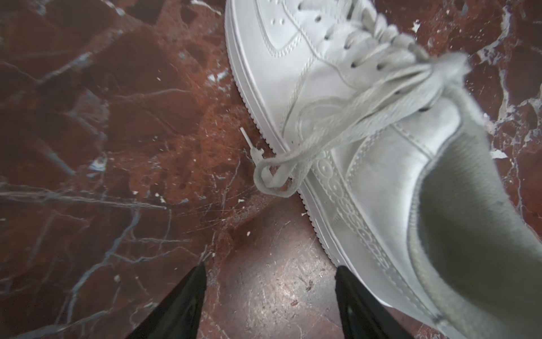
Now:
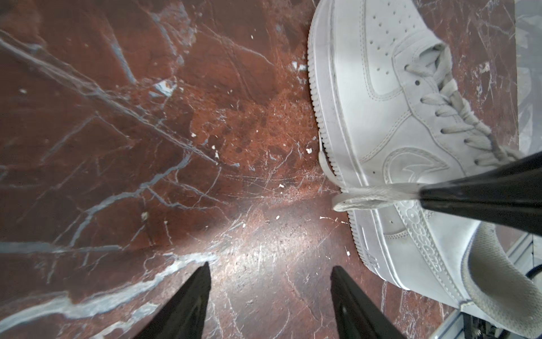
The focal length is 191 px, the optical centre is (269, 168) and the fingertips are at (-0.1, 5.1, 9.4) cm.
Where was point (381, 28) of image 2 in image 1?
out of view
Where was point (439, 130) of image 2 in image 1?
[349, 65]
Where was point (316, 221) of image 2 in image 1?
[298, 220]
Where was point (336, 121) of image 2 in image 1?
[255, 102]
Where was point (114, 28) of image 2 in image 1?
[46, 141]
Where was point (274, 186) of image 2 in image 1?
[233, 203]
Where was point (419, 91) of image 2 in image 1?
[320, 28]
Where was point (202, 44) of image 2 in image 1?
[116, 112]
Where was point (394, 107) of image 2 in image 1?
[297, 57]
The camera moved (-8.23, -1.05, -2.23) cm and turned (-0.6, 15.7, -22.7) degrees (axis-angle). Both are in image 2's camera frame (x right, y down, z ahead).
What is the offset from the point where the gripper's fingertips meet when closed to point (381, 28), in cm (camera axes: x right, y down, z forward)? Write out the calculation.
Match in image 1: out of view, so can't triangulate
Estimated depth ~ 14.4 cm
Right of the camera ~ 8.5 cm
Down from the camera ~ -9.9 cm
Offset = (right, down, depth) - fingertips = (8.5, -9.9, 14.4) - (-0.1, 5.1, 9.4) = (8.6, -15.0, 5.0) cm
Would closing now pinch that exact spot? no
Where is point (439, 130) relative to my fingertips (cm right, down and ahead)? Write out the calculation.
Match in image 1: (349, 65)
Lens distortion: small
Corrected for the turn = (349, 65) rotated by (0.6, -15.7, 22.7) degrees = (324, 98)
Disparity in x = 324 - 439 = -115 px
Pixels from centre = 324 - 269 = 55 px
Depth = (focal length * move right - pixels from centre * move ahead) / disparity = (191 * (-8.23) - 55 * (-2.23)) / (-115) = (-1571.93 - (-122.65)) / (-115) = -1449.28 / (-115) = 12.6 cm
Right of the camera ~ 11.2 cm
Down from the camera ~ -2.3 cm
Offset = (right, down, depth) - fingertips = (11.2, -2.3, 12.6) - (-0.1, 5.1, 9.4) = (11.3, -7.4, 3.2) cm
Would closing now pinch that exact spot? no
